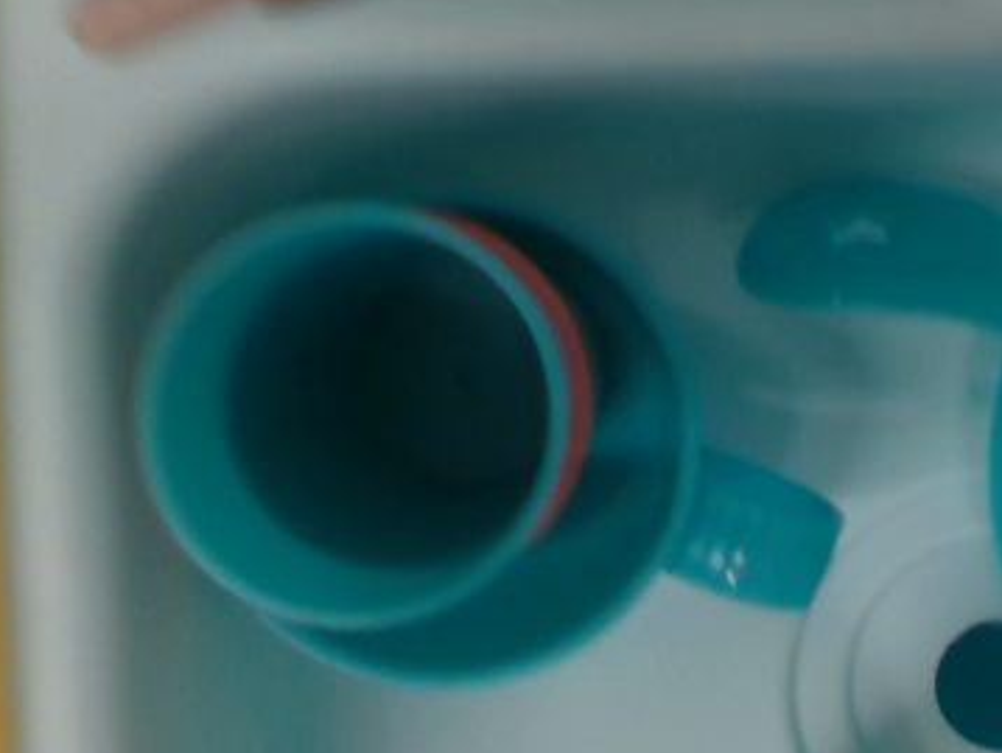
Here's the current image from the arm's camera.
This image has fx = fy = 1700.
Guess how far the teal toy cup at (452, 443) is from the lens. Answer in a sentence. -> By my estimate, the teal toy cup at (452, 443) is 223 mm from the camera.
